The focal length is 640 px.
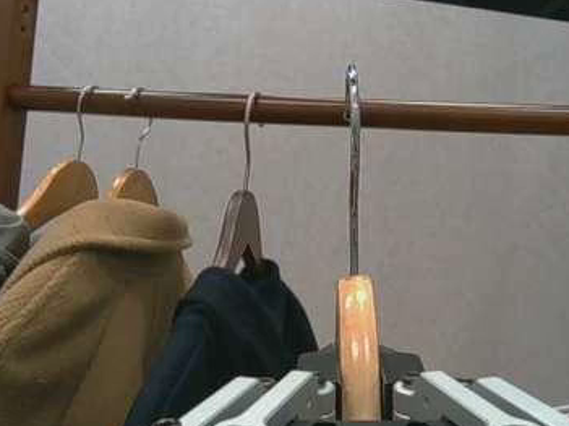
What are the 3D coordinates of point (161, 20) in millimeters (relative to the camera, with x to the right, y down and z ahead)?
(-407, -645, 2156)

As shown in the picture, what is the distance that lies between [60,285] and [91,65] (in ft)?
6.060

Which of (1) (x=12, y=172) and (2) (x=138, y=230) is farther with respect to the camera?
(1) (x=12, y=172)

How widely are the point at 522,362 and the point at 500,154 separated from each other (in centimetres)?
74.2

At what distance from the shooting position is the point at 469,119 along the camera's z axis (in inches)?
19.62

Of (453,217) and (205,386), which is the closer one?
(205,386)

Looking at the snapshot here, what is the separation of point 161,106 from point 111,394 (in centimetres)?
25.1

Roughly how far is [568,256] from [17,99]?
207.8 cm

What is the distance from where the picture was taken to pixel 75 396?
43.2 cm

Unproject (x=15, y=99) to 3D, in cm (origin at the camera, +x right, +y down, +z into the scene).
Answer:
(-24.8, -10.5, 60.4)

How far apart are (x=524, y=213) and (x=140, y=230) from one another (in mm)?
1969

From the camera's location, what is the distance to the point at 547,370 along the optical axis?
86.53 inches

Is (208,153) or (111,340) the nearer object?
(111,340)

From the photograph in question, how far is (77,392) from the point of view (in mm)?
434

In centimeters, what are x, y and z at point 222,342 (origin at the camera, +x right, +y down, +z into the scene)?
(-4.1, 8.7, 43.0)

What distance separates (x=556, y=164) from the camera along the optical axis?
2.241m

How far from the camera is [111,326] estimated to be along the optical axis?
0.467 metres

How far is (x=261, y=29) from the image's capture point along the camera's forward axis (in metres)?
2.180

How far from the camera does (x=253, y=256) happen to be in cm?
54.4

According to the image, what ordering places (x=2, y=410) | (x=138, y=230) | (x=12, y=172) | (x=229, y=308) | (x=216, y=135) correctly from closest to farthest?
(x=2, y=410), (x=229, y=308), (x=138, y=230), (x=12, y=172), (x=216, y=135)

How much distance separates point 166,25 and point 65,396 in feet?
6.257

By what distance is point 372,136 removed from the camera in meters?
2.168

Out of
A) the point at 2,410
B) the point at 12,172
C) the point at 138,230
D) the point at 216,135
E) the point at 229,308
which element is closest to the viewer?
the point at 2,410
